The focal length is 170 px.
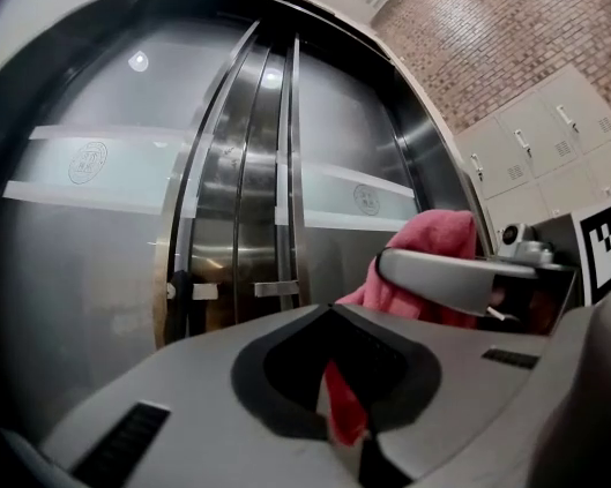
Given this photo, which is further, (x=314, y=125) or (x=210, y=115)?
(x=314, y=125)

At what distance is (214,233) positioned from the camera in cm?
34.7

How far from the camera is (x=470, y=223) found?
87 millimetres

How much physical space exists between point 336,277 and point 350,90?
41.47 inches

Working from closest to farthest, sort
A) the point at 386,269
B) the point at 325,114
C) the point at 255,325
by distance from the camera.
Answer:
the point at 255,325 → the point at 386,269 → the point at 325,114

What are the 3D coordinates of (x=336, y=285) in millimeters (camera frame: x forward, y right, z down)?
(475, 85, 116)

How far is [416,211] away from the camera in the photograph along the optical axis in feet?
2.407

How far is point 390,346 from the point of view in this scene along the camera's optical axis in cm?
6.4

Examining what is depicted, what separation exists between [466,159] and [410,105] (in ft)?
1.586

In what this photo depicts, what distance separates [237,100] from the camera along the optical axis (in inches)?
16.82

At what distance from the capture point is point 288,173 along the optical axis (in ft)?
1.300

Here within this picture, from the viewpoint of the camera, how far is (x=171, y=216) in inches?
9.73

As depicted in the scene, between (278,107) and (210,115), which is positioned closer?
(210,115)

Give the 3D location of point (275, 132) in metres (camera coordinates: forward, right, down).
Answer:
(0.469, -0.099, -0.343)

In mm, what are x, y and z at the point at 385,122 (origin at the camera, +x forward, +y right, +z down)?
(834, 479, -732)

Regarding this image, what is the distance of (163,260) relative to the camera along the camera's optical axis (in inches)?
9.17

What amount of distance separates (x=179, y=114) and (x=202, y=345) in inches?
22.94

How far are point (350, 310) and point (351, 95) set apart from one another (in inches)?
44.52

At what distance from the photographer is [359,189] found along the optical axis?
0.595 m

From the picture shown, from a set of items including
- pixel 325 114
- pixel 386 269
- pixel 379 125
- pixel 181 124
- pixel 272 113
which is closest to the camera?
pixel 386 269

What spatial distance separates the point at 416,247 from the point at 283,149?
1.587 feet

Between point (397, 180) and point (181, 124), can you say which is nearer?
point (181, 124)

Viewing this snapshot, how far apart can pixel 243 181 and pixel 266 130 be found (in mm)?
200
